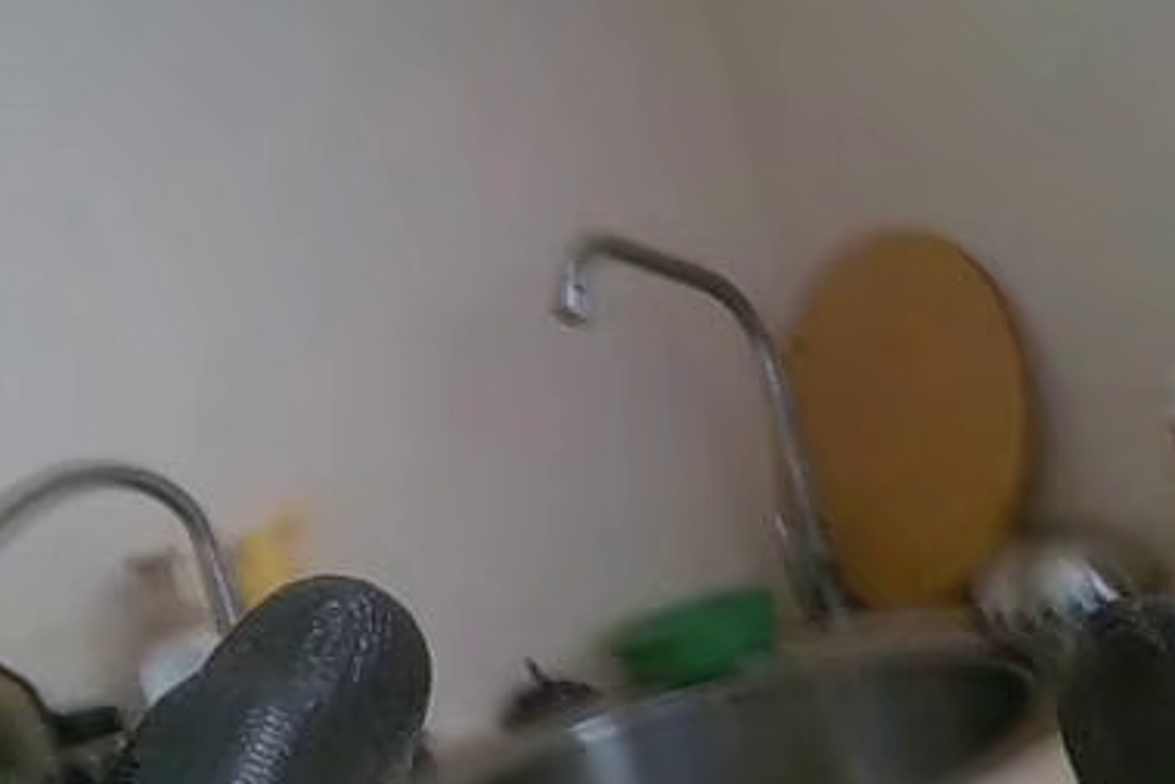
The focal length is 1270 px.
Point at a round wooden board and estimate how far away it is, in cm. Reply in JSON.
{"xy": [913, 382], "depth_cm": 88.9}
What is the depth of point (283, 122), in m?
0.91
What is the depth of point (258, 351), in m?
0.90
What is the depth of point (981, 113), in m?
0.83
